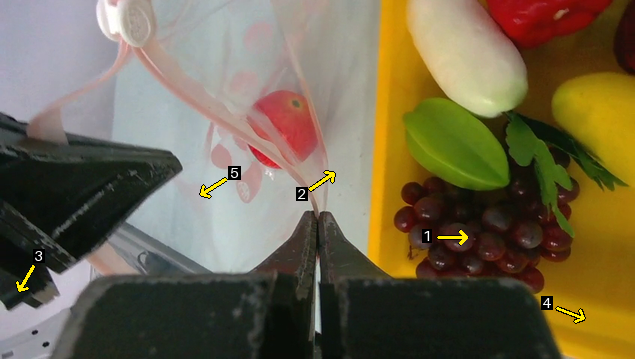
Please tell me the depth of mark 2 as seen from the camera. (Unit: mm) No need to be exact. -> 364 millimeters
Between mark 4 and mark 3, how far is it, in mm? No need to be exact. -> 344 millimeters
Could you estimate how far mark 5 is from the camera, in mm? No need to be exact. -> 487 millimeters
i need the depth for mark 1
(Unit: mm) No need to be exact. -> 226 millimeters
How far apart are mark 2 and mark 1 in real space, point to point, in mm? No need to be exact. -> 171 millimeters
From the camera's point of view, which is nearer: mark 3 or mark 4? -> mark 3
